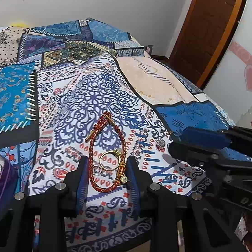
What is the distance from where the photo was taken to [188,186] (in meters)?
0.115

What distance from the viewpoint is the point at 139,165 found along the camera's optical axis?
0.434 feet

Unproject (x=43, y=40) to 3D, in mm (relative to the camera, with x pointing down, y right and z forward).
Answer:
(-360, -330, 425)

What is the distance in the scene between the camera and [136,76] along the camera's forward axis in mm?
276

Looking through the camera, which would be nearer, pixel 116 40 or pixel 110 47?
pixel 110 47

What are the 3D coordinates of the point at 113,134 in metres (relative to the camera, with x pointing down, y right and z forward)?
(0.009, -0.013, 0.147)

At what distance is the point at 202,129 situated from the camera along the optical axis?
0.491 feet

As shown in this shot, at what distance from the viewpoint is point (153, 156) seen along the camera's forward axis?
0.473 ft

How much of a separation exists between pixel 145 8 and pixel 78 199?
187.7cm

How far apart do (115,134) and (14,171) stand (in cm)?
12.4

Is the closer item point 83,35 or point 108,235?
point 108,235

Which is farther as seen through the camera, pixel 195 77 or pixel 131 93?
pixel 195 77

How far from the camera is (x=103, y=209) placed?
9.5 centimetres

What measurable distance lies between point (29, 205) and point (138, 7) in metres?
1.833

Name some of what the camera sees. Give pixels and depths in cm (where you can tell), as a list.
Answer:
- patterned bedspread [85, 97]: 16.5 cm
- wooden door [211, 23]
- small round charm [160, 143]: 15.8 cm
- gold ring [109, 157]
- small silver ring [97, 171]

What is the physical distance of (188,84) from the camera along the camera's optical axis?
0.339 m

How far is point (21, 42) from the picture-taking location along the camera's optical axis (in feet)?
1.173

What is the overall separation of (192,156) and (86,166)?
0.091 m
